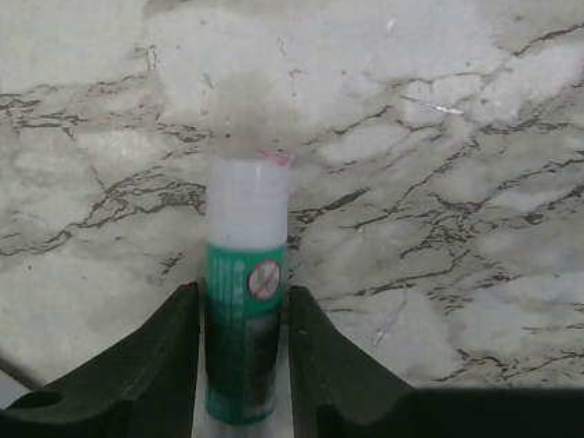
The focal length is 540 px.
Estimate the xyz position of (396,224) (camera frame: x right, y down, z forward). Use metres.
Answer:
(0.030, 0.002, 0.155)

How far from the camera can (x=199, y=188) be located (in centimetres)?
15.1

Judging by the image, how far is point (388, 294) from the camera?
157 millimetres

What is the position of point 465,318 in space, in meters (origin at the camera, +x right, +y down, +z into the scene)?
(0.051, 0.029, 0.159)

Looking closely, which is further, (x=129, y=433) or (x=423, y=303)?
(x=423, y=303)

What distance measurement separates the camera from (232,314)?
135 mm

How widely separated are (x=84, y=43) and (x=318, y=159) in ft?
0.23

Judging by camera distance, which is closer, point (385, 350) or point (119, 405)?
point (119, 405)

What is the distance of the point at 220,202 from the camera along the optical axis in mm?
133

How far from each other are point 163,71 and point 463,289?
0.10 meters

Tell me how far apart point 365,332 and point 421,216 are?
37mm

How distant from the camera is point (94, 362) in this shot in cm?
9.0

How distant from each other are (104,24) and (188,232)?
0.06 meters

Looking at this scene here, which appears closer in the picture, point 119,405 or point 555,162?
point 119,405

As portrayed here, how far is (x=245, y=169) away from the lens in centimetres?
13.0

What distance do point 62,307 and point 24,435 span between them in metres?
0.12

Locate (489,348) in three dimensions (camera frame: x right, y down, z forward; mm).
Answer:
(58, 38, 160)

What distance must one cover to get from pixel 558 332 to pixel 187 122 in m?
0.12

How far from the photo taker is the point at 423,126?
152 millimetres

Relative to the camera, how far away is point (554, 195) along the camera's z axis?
0.513 feet

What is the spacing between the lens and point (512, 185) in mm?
155
